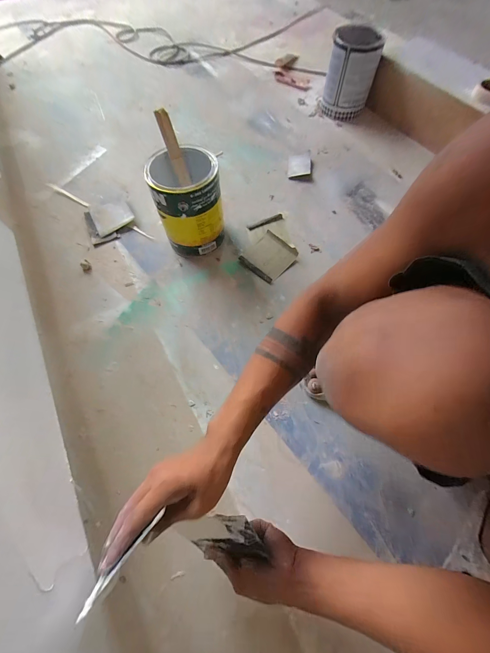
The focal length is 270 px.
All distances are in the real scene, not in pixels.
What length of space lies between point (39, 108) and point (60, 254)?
80.0 cm

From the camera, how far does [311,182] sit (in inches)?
33.65

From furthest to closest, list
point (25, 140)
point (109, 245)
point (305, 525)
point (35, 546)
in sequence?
point (25, 140) → point (109, 245) → point (305, 525) → point (35, 546)

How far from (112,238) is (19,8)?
151.6 cm

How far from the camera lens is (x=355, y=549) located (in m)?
0.475

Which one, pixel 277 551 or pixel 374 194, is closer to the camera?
pixel 277 551

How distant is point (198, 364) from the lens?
61.6cm

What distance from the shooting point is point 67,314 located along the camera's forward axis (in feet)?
2.152

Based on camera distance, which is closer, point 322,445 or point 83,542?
point 83,542

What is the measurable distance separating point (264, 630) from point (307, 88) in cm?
159.7

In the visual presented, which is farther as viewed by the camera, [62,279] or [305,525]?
[62,279]

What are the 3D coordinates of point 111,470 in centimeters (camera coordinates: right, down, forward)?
(-25.9, 28.0, 53.0)

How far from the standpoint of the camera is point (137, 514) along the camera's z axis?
0.286m

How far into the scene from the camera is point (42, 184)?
0.849 m

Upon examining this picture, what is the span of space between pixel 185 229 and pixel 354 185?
0.552 m

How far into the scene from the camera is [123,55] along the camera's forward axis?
1.159 meters

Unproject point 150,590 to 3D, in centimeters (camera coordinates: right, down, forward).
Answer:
(-15.4, 43.2, 44.7)

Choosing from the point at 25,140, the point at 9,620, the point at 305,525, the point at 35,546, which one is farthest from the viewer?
the point at 25,140

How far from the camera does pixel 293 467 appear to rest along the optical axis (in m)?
0.532

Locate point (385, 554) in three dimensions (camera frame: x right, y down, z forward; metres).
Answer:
(0.242, 0.392, 0.471)

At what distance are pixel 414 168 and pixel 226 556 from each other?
1.118 m

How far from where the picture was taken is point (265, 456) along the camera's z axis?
0.536 m

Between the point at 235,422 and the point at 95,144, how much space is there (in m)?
1.085
